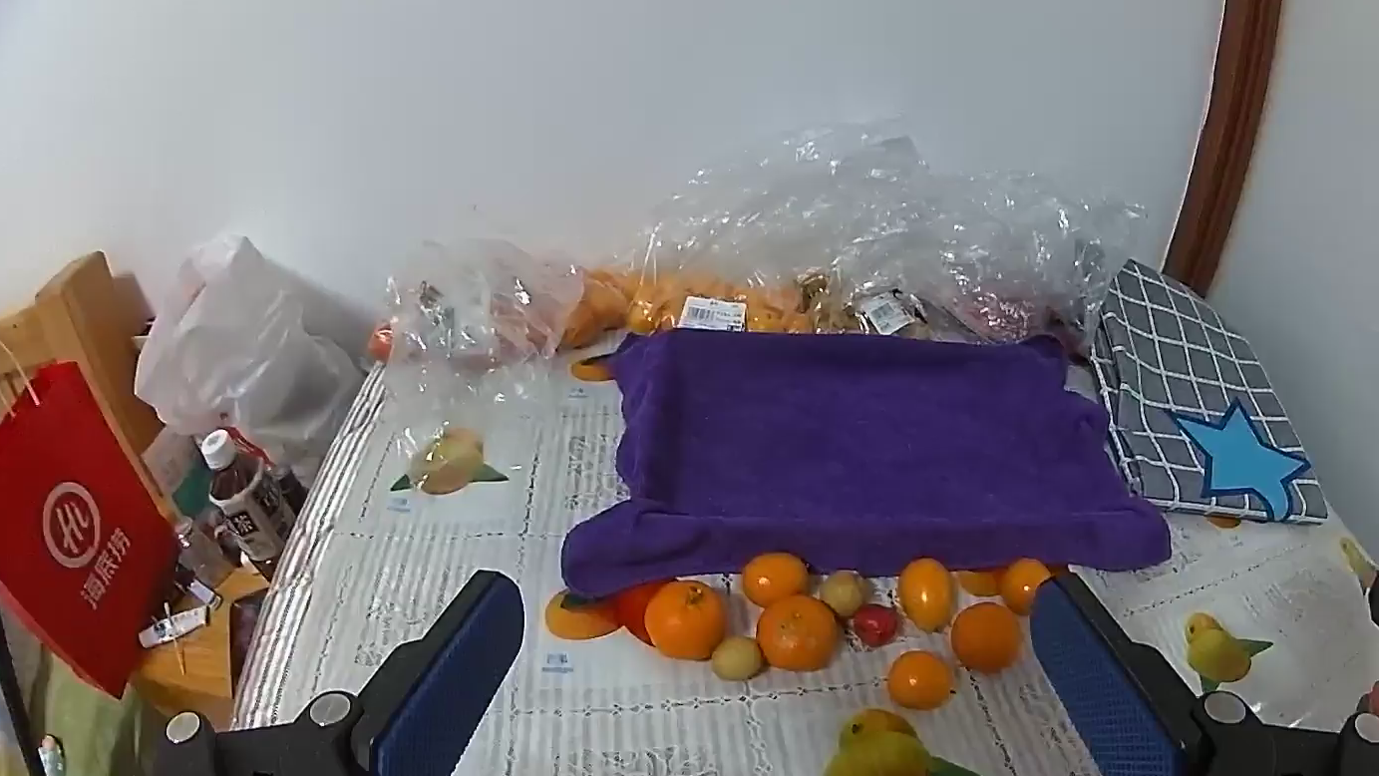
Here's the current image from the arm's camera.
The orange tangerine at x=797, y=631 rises 3 centimeters from the work surface.
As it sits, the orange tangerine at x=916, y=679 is 2 centimeters tall.
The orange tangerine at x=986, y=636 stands 3 centimeters high.
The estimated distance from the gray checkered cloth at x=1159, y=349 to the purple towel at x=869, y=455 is 34 centimeters.
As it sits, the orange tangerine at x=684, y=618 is 3 centimeters tall.
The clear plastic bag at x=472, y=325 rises 9 centimeters from the work surface.
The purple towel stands 4 centimeters high.
